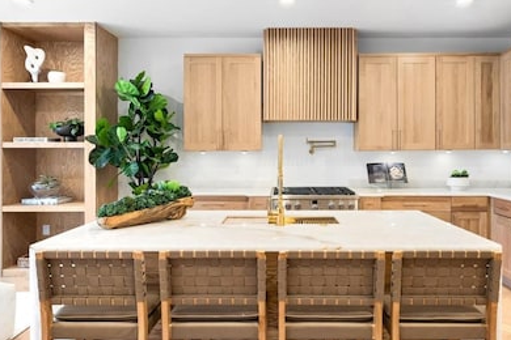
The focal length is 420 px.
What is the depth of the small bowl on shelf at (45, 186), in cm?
458.6
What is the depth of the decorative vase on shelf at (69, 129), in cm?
453.9
